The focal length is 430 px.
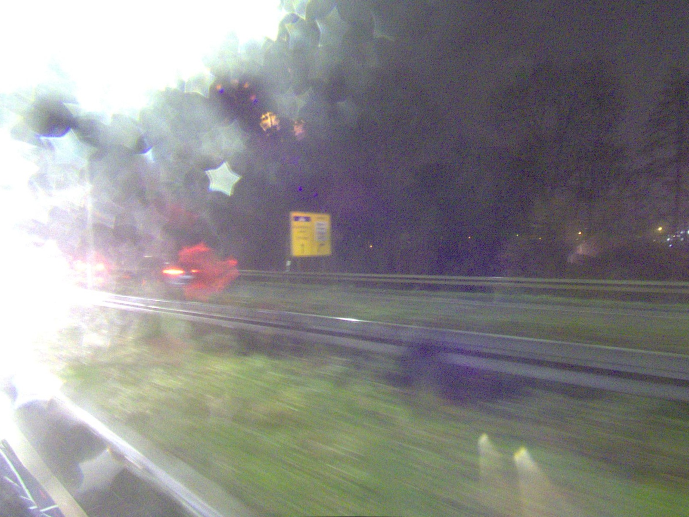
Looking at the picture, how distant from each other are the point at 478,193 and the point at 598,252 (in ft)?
83.9

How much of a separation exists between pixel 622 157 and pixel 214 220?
190 feet

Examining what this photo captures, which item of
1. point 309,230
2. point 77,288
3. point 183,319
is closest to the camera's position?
point 183,319

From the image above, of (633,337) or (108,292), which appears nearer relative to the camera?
(108,292)

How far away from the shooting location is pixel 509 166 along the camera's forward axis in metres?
38.1

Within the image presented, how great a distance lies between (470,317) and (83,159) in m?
9.60

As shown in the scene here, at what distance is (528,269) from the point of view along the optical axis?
18733mm

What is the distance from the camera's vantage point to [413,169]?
36640mm

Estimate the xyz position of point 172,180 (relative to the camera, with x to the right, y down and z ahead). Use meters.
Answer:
(-29.78, -13.19, 75.37)

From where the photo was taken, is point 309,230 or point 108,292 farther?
point 309,230

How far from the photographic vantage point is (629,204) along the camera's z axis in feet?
54.7

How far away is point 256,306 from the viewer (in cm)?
547

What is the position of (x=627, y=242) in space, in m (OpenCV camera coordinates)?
(11.92, -0.66, 17.80)

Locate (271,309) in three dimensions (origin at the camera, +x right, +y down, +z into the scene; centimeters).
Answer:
(-90, 62, 534)

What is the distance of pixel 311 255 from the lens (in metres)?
22.6

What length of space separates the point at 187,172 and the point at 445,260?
56.2m

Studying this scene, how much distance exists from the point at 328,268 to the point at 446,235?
25085 mm

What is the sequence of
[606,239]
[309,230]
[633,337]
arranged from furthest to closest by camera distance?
[309,230]
[606,239]
[633,337]

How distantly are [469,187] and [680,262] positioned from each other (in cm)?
3609

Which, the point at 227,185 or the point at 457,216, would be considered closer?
the point at 457,216

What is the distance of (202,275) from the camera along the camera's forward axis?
16.7 meters

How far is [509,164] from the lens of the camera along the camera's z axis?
37.9 meters

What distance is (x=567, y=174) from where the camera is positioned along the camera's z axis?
133 feet
